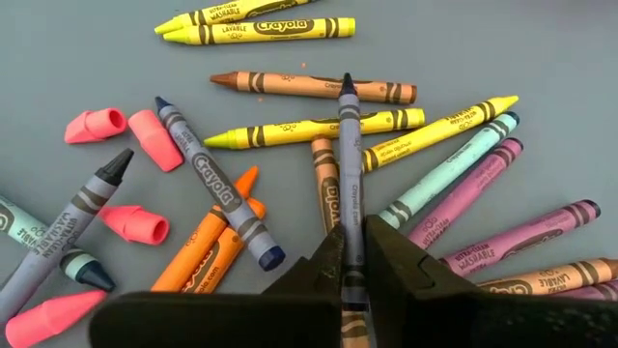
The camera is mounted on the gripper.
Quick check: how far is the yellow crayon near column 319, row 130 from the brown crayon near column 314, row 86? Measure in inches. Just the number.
0.9
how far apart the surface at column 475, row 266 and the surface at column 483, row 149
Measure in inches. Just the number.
1.9
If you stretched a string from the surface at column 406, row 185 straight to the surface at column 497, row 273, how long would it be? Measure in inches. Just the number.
1.8
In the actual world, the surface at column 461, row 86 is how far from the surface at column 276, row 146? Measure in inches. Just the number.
3.7
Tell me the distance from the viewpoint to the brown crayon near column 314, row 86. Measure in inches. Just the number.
5.4
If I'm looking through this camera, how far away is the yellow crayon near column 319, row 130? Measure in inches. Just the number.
5.0
